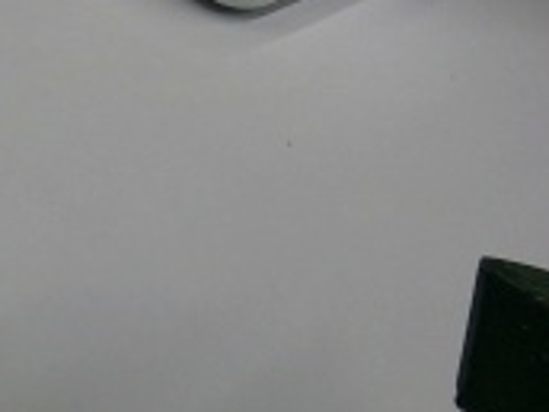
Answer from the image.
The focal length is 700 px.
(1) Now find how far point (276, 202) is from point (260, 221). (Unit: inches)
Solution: 0.5 inches.
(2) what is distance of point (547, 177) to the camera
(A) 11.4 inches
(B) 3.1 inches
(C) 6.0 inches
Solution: A
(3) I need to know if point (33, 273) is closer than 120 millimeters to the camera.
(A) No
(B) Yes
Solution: A
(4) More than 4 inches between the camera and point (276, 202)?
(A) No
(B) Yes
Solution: B
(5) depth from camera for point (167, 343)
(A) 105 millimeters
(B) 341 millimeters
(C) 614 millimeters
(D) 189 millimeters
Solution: D
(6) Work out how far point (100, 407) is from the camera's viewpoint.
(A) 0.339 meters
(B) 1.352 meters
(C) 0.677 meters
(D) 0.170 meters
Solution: D
